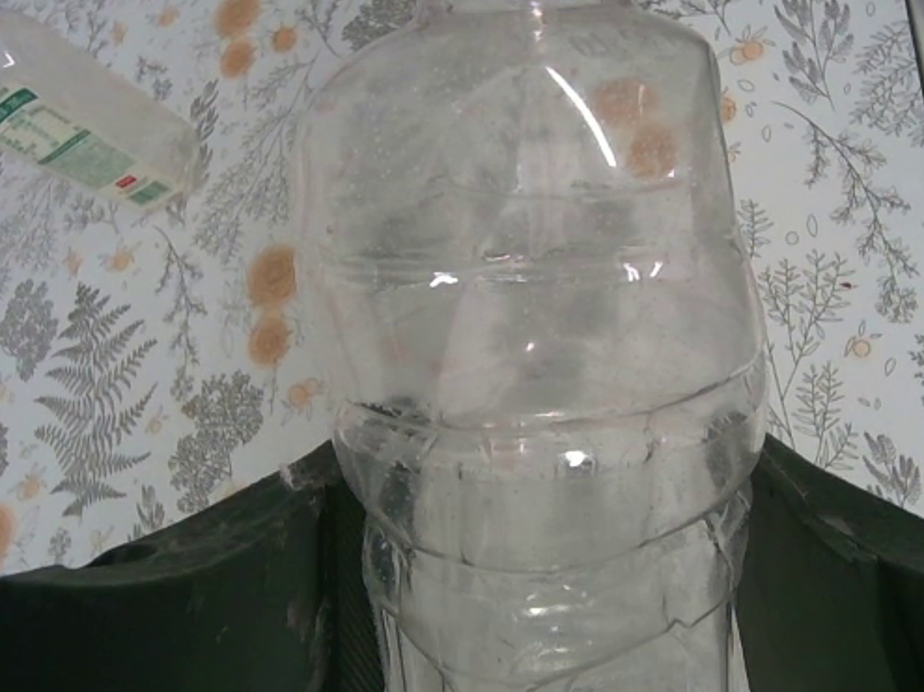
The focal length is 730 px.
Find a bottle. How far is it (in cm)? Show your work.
Location: (43, 101)
Edge pixels: (46, 170), (97, 62)
Apparent size = sqrt((97 - 46)^2 + (170 - 62)^2) = 119 px
Real size ≈ 7.0 cm
Distance = focal length * real size / apparent size = 730 * 7.0 / 119 = 42.9 cm
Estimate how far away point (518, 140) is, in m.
0.08
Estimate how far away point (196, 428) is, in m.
0.43
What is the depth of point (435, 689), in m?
0.09
